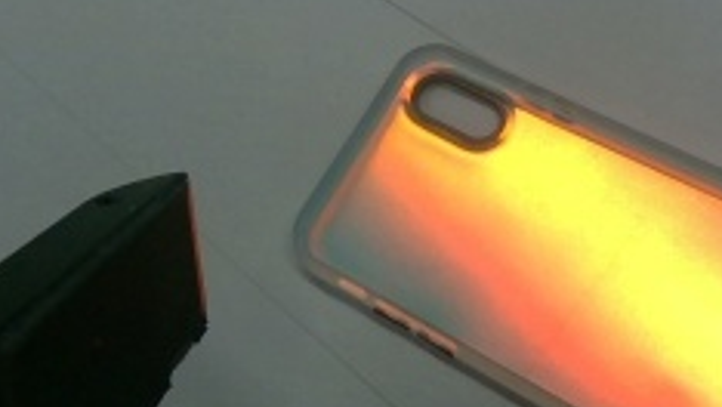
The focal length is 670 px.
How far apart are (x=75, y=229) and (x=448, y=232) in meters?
0.117

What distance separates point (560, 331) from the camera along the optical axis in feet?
0.546

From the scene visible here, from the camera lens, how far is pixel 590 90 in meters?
0.187

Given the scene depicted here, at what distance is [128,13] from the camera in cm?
24.1

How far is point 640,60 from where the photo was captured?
0.186 metres

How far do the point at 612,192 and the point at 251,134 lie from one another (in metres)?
0.109

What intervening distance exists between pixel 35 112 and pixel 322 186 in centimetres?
10.4

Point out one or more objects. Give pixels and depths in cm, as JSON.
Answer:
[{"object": "case", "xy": [526, 365], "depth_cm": 16.6}]

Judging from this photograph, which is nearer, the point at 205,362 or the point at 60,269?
the point at 60,269

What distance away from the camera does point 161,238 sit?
8.5cm

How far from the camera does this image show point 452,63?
0.662 ft

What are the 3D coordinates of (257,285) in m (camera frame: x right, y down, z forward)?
(-0.027, 0.022, 0.194)

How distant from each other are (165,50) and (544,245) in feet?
0.461

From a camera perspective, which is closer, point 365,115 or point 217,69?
point 365,115

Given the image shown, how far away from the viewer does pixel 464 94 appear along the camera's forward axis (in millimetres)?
197

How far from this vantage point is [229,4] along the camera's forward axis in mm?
232

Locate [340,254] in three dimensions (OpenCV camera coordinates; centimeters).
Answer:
(-0.5, 1.4, 19.0)
